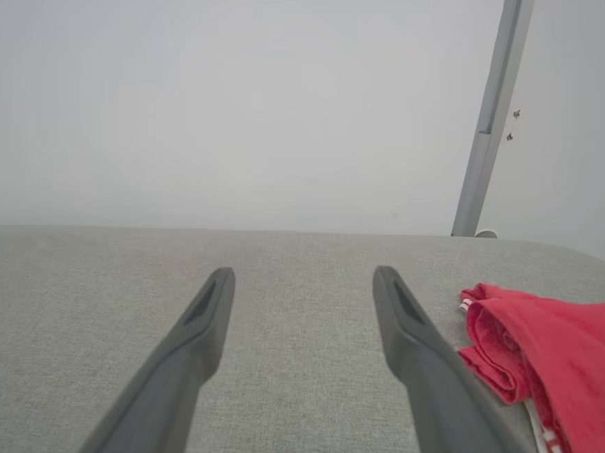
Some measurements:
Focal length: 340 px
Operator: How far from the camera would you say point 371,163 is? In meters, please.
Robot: 0.572 meters
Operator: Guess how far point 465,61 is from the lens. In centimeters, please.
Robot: 49.6 centimeters
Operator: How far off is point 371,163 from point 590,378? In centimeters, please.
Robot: 42.7 centimeters
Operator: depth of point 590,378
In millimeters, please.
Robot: 193 millimeters
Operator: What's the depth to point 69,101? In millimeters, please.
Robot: 534 millimeters
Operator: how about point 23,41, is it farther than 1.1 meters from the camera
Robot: nope
